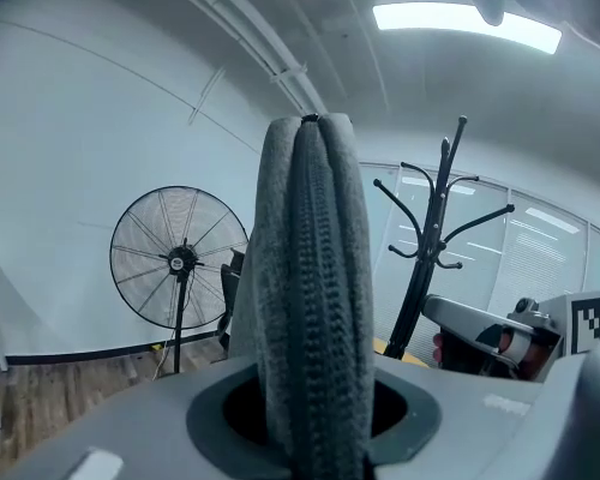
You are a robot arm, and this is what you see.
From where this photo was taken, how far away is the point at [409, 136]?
1.597 m
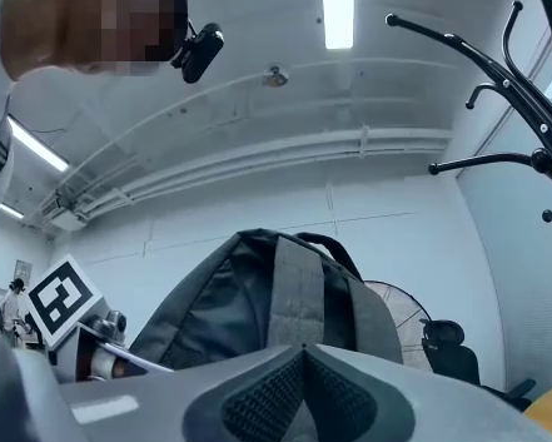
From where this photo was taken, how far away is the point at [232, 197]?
2.207 m
